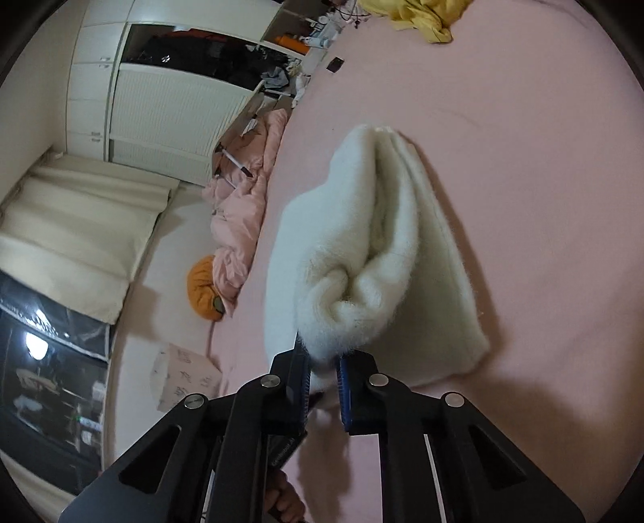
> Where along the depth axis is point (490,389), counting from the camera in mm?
108
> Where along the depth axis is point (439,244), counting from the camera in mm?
159
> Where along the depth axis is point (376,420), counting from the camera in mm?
68
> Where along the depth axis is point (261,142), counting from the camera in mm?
1150
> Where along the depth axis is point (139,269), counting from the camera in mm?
1277
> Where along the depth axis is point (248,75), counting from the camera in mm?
1182
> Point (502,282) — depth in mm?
123
